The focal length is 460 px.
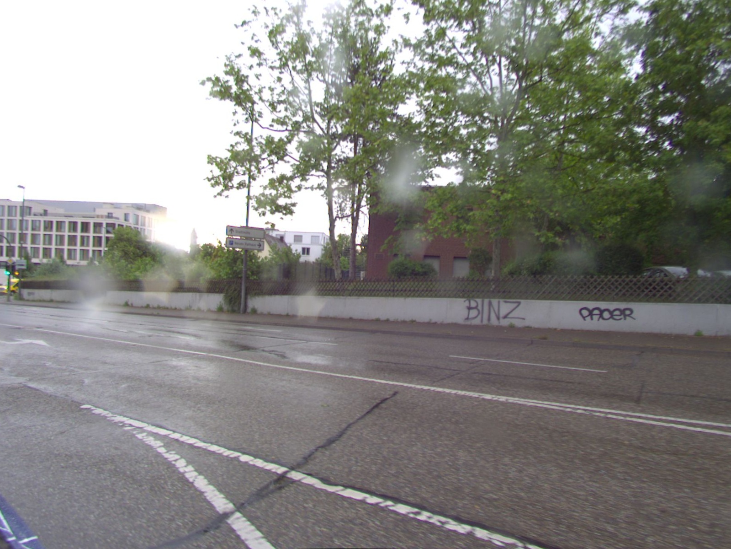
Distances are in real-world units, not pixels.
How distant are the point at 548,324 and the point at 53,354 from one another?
512 inches

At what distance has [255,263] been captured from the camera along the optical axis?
2417 centimetres

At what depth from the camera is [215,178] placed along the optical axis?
18693 mm

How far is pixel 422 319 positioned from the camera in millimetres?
16585

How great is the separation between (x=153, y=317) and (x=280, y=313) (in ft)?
20.9

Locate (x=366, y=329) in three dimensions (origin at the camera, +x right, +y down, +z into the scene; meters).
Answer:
(0.01, 1.74, 14.93)

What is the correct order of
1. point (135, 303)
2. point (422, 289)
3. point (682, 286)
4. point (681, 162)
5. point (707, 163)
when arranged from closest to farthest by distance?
point (707, 163) < point (681, 162) < point (682, 286) < point (422, 289) < point (135, 303)

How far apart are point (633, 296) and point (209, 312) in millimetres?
18932

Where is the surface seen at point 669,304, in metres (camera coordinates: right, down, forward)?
(8.17, 0.78, 12.53)

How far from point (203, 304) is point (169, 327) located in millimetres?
7816

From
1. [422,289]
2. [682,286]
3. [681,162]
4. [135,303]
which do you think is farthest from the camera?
[135,303]

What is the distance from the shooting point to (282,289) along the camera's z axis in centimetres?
2062

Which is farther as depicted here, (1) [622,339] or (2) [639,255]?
(2) [639,255]

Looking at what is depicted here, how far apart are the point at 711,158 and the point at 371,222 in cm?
2460

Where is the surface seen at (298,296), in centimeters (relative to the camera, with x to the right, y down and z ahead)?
(-297, 94, 2005)

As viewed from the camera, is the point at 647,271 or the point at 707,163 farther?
the point at 647,271

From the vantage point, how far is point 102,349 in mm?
9857

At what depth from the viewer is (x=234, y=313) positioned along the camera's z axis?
22.1 metres

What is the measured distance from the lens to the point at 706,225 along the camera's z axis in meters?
12.6

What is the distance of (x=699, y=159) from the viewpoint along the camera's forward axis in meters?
13.0

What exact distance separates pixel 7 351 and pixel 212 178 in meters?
10.8

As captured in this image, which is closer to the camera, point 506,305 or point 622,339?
point 622,339

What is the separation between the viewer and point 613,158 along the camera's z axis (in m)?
14.6
